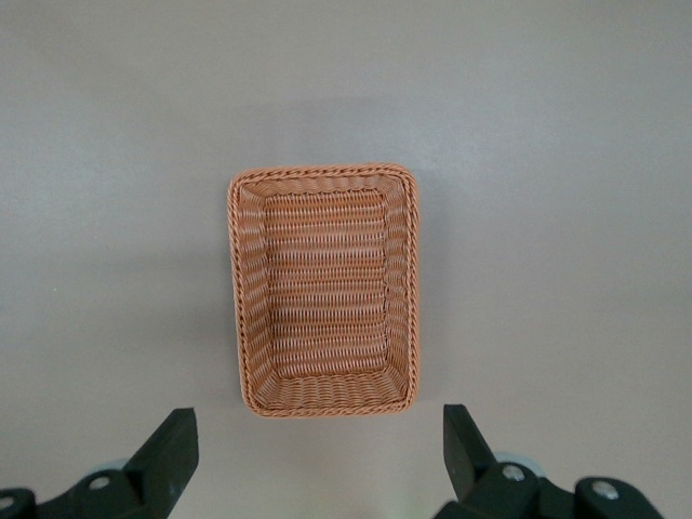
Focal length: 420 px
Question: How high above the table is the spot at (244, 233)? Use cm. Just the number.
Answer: 4

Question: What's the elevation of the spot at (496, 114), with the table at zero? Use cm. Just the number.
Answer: 0

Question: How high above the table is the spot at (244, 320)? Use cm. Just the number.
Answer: 5

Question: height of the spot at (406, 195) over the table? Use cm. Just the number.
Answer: 5

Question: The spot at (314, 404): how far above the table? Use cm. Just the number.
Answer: 4

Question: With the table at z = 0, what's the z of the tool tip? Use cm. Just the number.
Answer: 45

